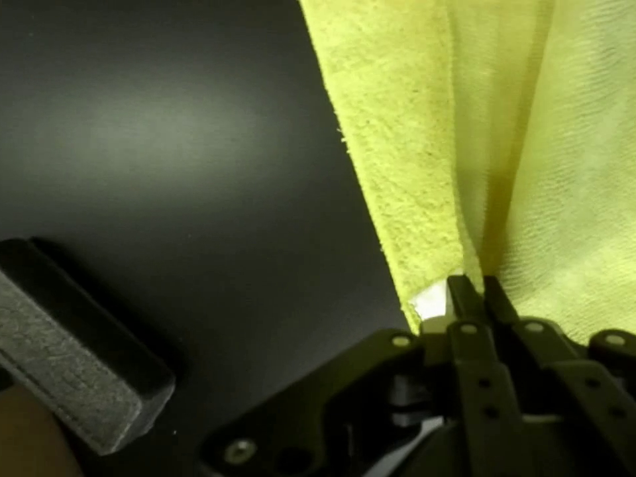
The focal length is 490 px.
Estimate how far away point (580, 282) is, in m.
0.188
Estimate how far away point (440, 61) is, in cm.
19.8
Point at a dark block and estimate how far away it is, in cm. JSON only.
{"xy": [59, 344], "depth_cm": 26.2}
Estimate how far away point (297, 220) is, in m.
0.242
